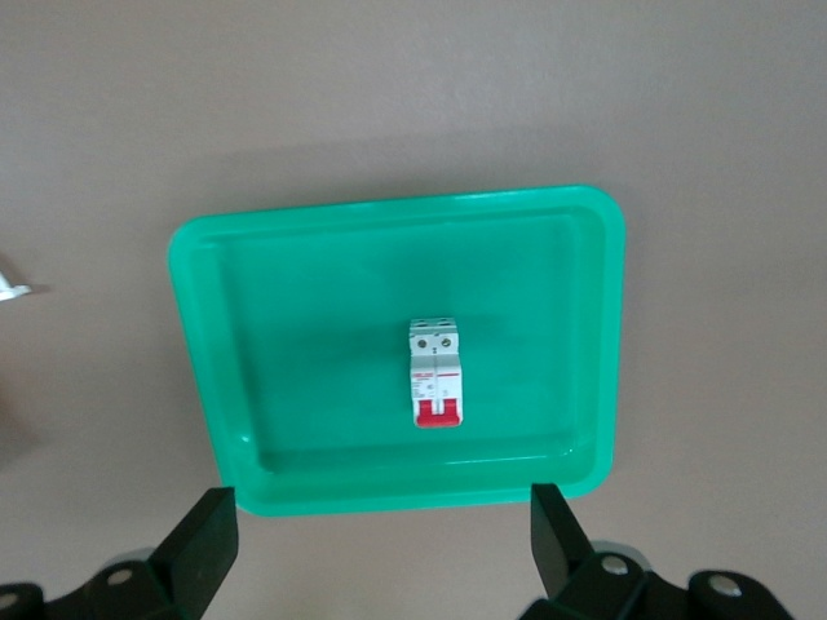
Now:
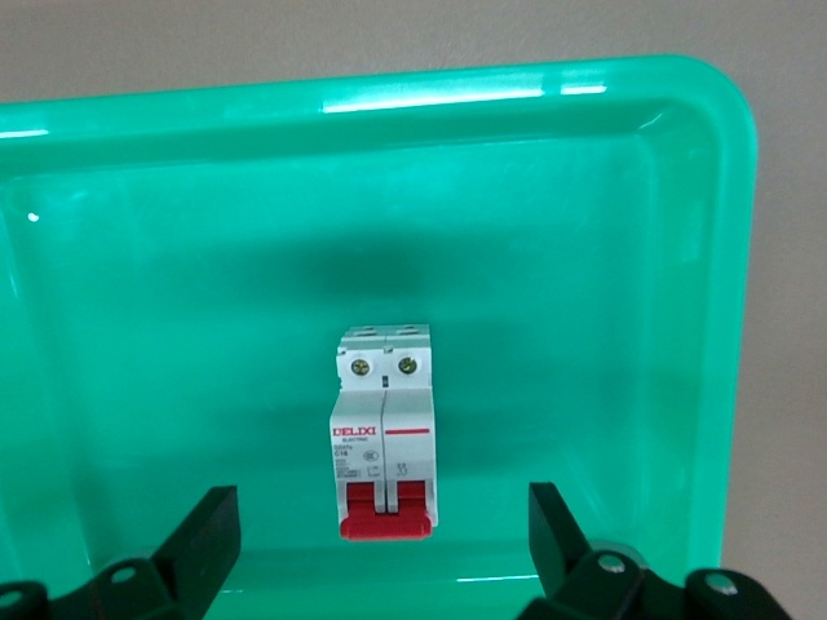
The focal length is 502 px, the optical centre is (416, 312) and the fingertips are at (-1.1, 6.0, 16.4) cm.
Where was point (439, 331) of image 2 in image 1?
[460, 321]
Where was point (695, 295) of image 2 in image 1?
[598, 301]
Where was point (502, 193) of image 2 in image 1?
[494, 246]
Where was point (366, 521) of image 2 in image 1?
[428, 418]
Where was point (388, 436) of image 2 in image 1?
[439, 377]
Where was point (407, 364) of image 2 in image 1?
[446, 342]
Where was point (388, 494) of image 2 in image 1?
[438, 405]
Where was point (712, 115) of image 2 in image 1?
[601, 215]
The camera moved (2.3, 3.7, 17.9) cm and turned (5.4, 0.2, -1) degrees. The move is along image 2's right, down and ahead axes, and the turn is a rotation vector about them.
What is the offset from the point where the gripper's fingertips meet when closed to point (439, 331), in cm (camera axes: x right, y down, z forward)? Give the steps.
In image 1: (460, 321)
Lens distortion: small
Corrected for the turn = (460, 321) rotated by (-5.4, -0.2, 1) degrees = (458, 369)
Shift in y = 369 − 331 = 38 px
Pixels from centre = 369 − 312 = 57 px
Depth = (focal length × move down − pixels from centre × move ahead) ÷ shift = (502 × 3.7 − 57 × 17.9) ÷ 38 = (1857.4 − 1020.3) ÷ 38 = 837.1 ÷ 38 = 22.0 cm
Right of the camera = (x − centre x) × depth ÷ focal length = (439 − 416) × 22.0 ÷ 502 = 1.0 cm
Down from the camera = (y − centre y) × depth ÷ focal length = (331 − 312) × 22.0 ÷ 502 = 0.8 cm
Offset = (right, down, depth) − fingertips = (1.0, 0.8, 22.0) − (-1.1, 6.0, 16.4) = (2.1, -5.2, 5.6) cm
Between the fingers? no
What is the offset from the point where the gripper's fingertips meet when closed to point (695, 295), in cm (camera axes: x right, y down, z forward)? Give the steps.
In image 1: (598, 301)
Lens distortion: small
Corrected for the turn = (598, 301) rotated by (-5.4, -0.2, 1) degrees = (596, 352)
Shift in x = 596 − 695 = -99 px
Pixels from centre = 596 − 416 = 180 px
Depth = (focal length × move right − pixels from centre × move ahead) ÷ shift = (502 × 2.3 − 180 × 17.9) ÷ (-99) = (1154.6 − 3222) ÷ (-99) = -2067.4 ÷ (-99) = 20.9 cm
Right of the camera = (x − centre x) × depth ÷ focal length = (695 − 416) × 20.9 ÷ 502 = 11.6 cm
Down from the camera = (y − centre y) × depth ÷ focal length = (295 − 312) × 20.9 ÷ 502 = -0.7 cm
Offset = (right, down, depth) − fingertips = (11.6, -0.7, 20.9) − (-1.1, 6.0, 16.4) = (12.7, -6.7, 4.5) cm
Between the fingers? no
